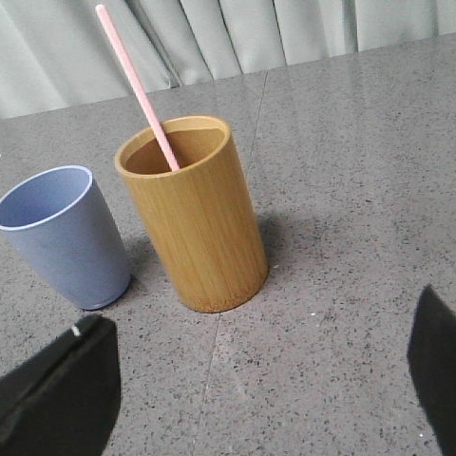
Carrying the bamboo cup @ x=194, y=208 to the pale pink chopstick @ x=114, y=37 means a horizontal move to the left in the frame.
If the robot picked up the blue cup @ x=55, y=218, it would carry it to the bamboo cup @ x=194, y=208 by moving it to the right in the frame.
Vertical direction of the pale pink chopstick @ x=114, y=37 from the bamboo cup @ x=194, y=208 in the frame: up
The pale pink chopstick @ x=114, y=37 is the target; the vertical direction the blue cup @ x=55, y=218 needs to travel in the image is up.
